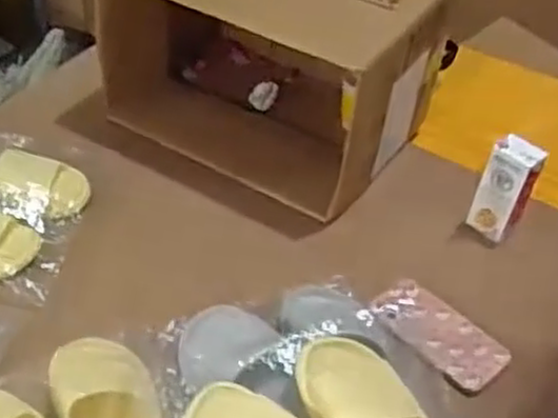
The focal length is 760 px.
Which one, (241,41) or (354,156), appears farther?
(241,41)

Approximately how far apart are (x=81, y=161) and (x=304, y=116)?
0.328 meters

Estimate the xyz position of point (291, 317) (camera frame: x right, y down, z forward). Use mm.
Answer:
(13, 123, 859)

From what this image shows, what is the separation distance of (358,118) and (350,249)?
0.294 m

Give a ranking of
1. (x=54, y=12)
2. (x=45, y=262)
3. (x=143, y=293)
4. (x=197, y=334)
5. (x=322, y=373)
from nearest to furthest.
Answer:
1. (x=322, y=373)
2. (x=197, y=334)
3. (x=45, y=262)
4. (x=143, y=293)
5. (x=54, y=12)

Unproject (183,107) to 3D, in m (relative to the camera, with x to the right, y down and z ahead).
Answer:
(-0.143, -0.150, 1.145)

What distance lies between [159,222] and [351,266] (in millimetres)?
295

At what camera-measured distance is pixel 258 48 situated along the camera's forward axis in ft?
4.085

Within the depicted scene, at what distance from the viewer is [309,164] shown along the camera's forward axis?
1.100 m

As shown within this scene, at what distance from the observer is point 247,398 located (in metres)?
0.708

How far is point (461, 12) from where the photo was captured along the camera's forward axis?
1990 mm

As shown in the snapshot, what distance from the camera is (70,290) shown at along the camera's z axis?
34.26 inches

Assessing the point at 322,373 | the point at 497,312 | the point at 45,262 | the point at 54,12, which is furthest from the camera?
the point at 54,12

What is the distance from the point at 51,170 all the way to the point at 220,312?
33.3 cm

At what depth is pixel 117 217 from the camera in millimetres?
1125

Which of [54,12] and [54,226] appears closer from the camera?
[54,226]

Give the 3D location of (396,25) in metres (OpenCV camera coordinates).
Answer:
(0.131, -0.206, 0.902)

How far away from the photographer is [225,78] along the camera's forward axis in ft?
3.872

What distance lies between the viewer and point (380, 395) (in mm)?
715

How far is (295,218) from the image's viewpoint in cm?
99.3

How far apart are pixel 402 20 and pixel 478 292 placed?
0.370 metres

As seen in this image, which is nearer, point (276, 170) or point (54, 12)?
point (276, 170)

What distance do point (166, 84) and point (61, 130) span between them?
17.2cm
